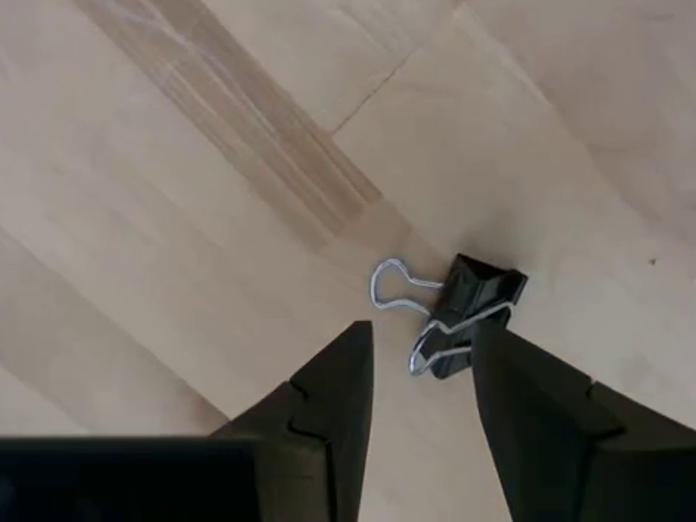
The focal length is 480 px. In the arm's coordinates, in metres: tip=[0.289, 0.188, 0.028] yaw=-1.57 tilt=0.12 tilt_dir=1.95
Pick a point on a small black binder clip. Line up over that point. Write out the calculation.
Small black binder clip: at (473, 303)
Spot straight below the gripper: (423, 275)
Gap right in the picture ≈ 0.015 m
Gap up in the picture ≈ -0.004 m
Picture right, in the arm's axes = (cos(yaw), sin(yaw)) = (cos(-1.57), sin(-1.57)) = (0.001, -1.000)
Picture up, in the arm's axes = (-sin(yaw), cos(yaw)) = (1.000, 0.001)
Move = gap right × picture right + gap up × picture up = 0.015 × (0.001, -1.000) + (-0.004) × (1.000, 0.001) = (-0.004, -0.015) m
New position = tip + move = (0.289, 0.188) + (-0.004, -0.015) = (0.285, 0.173) m
Length of the move = √((-0.004)² + (-0.015)²) = 0.016 m
Lined up to begin with (within 0.02 m)? 0.016 < 0.02, so yes
